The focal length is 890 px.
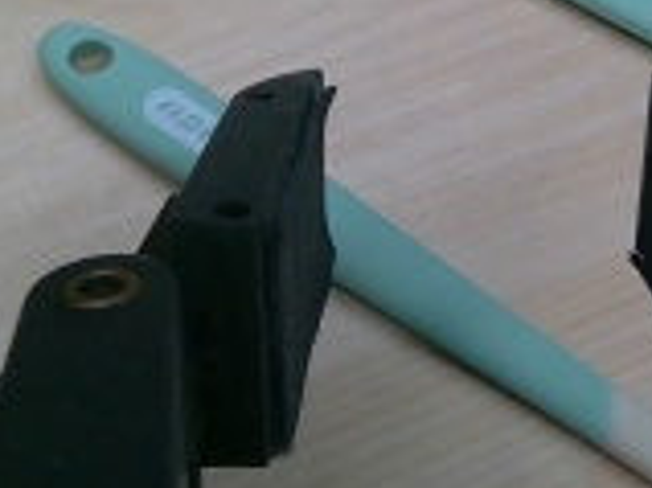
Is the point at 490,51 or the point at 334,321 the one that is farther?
the point at 490,51

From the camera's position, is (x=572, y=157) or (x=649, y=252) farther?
(x=572, y=157)

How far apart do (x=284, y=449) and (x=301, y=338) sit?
1.1cm

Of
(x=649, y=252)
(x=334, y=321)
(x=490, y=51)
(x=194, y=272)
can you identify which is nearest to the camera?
(x=194, y=272)

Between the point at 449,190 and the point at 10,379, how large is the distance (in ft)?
0.319

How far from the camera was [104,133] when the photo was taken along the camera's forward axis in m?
0.149

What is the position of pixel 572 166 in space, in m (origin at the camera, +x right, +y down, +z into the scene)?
(0.045, -0.014, 0.157)

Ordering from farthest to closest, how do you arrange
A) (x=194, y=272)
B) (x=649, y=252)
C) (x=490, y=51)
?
(x=490, y=51), (x=649, y=252), (x=194, y=272)

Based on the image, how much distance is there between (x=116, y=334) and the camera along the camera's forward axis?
0.071 m

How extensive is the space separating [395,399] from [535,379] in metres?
0.022

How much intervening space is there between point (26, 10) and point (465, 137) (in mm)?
79

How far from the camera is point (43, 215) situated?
0.469 ft

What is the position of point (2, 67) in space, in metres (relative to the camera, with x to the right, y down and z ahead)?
(-0.053, -0.030, 0.152)

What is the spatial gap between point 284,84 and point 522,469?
0.231ft

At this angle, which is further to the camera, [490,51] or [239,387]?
[490,51]

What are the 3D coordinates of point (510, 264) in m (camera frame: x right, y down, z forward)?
(0.031, 0.003, 0.148)

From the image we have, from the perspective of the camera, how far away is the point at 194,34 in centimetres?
15.9

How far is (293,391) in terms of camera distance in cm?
8.8

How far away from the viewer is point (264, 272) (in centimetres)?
8.0

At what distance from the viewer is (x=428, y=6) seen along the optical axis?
16.7cm

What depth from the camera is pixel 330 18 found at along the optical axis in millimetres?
163

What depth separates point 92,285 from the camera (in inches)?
3.08

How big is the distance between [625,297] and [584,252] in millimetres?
10
